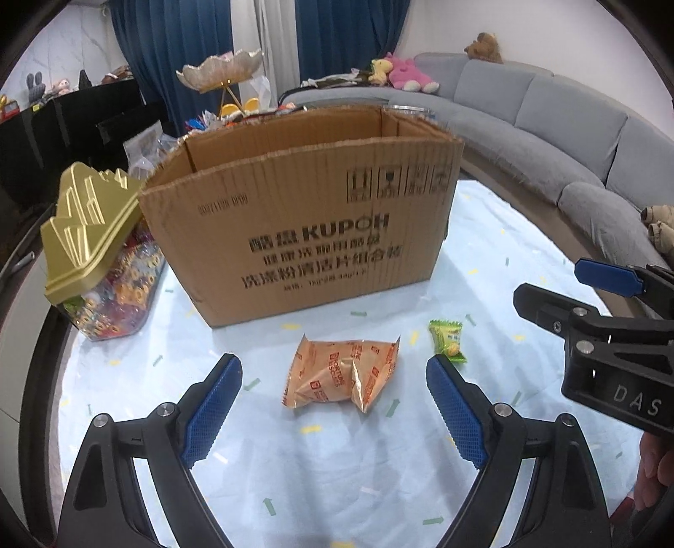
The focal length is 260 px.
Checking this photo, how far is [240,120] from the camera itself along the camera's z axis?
0.43 m

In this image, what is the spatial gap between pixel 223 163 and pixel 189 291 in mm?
152

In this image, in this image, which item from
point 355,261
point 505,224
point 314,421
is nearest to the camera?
point 314,421

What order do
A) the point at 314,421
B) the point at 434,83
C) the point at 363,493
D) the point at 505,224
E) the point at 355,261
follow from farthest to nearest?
the point at 434,83
the point at 505,224
the point at 355,261
the point at 314,421
the point at 363,493

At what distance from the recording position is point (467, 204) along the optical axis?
358mm

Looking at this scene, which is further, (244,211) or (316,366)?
(316,366)

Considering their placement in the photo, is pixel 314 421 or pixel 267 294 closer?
pixel 314 421

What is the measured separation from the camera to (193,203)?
5.38 inches

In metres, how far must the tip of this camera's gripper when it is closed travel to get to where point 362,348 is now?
0.05

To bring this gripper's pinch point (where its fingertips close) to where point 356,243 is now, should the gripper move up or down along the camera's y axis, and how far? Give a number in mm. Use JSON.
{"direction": "up", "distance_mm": 68}

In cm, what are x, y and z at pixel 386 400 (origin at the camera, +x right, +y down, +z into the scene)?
(4.0, 8.6, 18.0)

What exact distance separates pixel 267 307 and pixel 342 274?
2.89 inches

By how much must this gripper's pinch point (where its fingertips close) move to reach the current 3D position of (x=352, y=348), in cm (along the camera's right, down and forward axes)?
(1.3, 0.8, 4.4)

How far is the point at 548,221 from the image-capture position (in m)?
0.68

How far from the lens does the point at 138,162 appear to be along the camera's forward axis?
12.91 inches

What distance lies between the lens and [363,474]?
0.14m

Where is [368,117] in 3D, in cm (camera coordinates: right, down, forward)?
(3.9, -19.1, 24.7)

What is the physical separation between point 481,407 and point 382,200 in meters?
0.14

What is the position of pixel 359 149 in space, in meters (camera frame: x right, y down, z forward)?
(0.016, -0.082, 0.140)

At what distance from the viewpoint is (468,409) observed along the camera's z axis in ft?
0.23

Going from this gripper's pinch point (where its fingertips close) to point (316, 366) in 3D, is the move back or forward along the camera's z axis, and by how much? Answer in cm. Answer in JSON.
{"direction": "forward", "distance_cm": 4.3}

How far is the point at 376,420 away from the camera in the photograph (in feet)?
0.56

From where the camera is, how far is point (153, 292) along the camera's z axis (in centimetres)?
26.7

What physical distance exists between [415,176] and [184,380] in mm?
251

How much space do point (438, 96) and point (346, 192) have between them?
7.305ft

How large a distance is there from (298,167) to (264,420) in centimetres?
17.8
